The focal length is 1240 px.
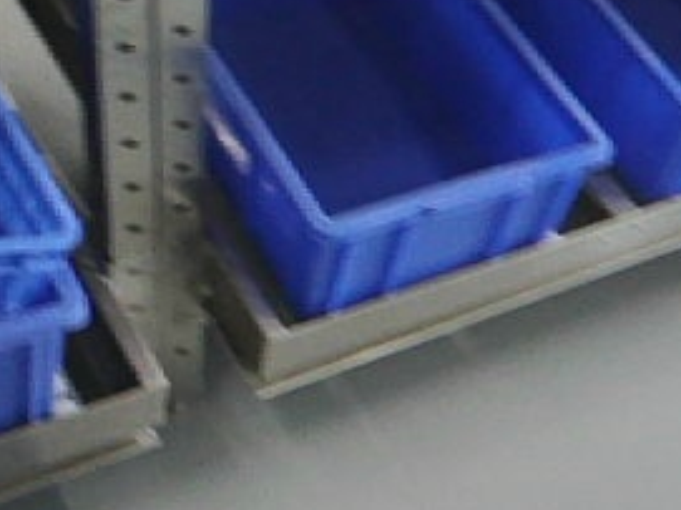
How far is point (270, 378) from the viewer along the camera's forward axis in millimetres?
1255

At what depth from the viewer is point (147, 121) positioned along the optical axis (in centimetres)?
115.4

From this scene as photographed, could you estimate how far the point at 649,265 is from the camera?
1728mm

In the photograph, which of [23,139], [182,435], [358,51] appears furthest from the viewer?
[358,51]

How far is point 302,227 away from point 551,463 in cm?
46.0

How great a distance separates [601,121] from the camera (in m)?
1.468

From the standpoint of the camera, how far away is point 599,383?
152.9cm

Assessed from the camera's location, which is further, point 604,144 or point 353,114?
point 353,114

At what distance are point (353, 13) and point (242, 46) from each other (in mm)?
150

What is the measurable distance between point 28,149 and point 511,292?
1.869 ft

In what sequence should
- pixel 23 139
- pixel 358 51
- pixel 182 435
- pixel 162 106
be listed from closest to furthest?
1. pixel 23 139
2. pixel 162 106
3. pixel 182 435
4. pixel 358 51

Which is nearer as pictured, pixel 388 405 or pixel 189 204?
pixel 189 204

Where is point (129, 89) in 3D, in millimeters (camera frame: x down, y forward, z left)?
(-145, 1122, 182)

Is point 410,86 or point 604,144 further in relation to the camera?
point 410,86

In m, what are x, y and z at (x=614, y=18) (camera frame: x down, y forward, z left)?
(-0.275, 1.426, -0.318)

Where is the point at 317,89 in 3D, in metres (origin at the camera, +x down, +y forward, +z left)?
(-0.199, 1.504, 0.025)

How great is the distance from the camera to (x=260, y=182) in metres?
1.218

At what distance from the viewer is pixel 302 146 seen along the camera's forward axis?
1.438 meters

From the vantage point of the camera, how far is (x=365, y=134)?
57.51 inches

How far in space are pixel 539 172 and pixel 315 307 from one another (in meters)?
0.263

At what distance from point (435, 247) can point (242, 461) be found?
34.0cm

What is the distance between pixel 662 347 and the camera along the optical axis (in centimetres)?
158.8

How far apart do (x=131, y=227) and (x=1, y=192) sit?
17.5 centimetres
